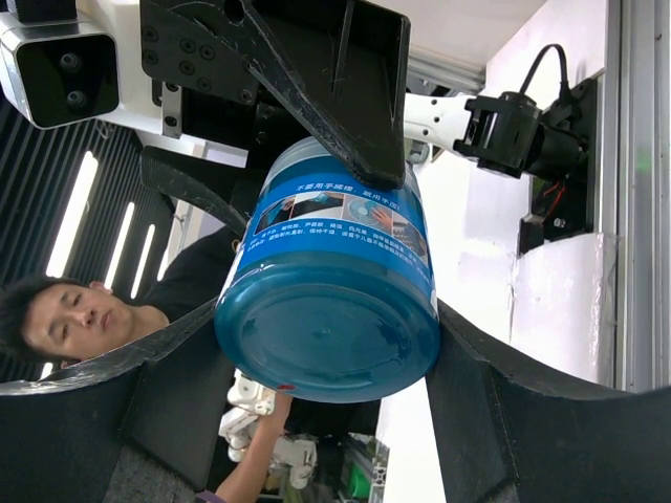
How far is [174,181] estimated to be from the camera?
0.661ft

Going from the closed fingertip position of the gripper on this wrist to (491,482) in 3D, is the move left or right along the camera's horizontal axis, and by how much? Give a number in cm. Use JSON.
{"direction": "right", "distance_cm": 3.2}

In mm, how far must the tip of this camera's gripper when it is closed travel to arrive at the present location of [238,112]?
115

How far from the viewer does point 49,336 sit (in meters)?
0.81

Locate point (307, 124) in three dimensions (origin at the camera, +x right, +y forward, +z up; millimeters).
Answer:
(-12, 133, 40)

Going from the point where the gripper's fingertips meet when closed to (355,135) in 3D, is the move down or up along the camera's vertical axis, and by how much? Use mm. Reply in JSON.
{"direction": "up", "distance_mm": 53}

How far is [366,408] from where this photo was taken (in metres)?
1.04

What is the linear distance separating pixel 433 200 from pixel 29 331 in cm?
86.7

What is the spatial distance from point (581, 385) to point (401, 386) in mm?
56

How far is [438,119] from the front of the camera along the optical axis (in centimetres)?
47.5

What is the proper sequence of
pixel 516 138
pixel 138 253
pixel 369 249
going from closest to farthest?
pixel 369 249 < pixel 516 138 < pixel 138 253

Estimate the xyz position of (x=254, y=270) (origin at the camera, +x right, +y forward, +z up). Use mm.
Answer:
(-22, 100, -5)

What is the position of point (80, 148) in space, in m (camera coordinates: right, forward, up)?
(-2.112, 3.251, 0.801)

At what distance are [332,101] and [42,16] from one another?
13.1 cm

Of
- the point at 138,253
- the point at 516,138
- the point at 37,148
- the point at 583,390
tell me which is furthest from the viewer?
the point at 138,253

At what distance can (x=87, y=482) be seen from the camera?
66mm

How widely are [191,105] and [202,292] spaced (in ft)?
3.24

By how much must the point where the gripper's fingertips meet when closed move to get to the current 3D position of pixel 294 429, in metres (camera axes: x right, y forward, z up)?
(-0.128, 0.931, -0.457)

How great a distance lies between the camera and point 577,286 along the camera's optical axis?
0.45 metres

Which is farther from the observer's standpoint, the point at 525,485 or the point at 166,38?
the point at 166,38

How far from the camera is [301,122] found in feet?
0.45

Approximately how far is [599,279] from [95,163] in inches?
153.13

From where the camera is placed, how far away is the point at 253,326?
106 millimetres

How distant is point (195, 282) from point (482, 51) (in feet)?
2.94

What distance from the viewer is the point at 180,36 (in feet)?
0.55

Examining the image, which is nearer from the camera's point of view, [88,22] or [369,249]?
[369,249]

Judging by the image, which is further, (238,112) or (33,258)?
(33,258)
